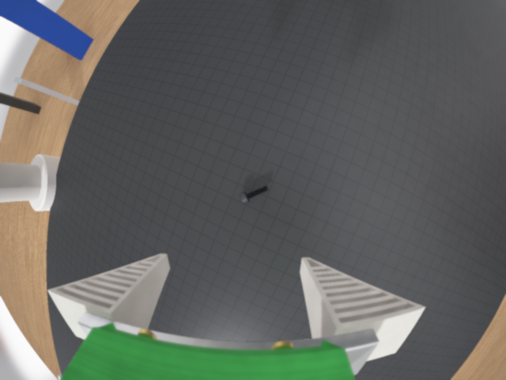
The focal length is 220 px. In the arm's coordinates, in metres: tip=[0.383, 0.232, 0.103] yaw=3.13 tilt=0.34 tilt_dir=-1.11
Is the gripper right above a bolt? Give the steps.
Bolt: pixel (252, 194)
Spot straight below the gripper: (258, 233)
Gap right in the picture ~ -0.004 m
Gap up in the picture ~ 0.033 m
Picture right, in the arm's axes = (cos(yaw), sin(yaw)) = (cos(3.13), sin(3.13)) = (-1.000, 0.012)
Picture up, in the arm's axes = (-sin(yaw), cos(yaw)) = (-0.012, -1.000)
Move = gap right * picture right + gap up * picture up = -0.004 * (-1.000, 0.012) + 0.033 * (-0.012, -1.000) = (0.004, -0.033) m
Goal = tip + move = (0.383, 0.232) + (0.004, -0.033) = (0.387, 0.199) m
Distance to move = sqrt(0.004**2 + (-0.033)**2) = 0.033 m
Lined up (within 0.02 m)? 0.033 >= 0.02, so no
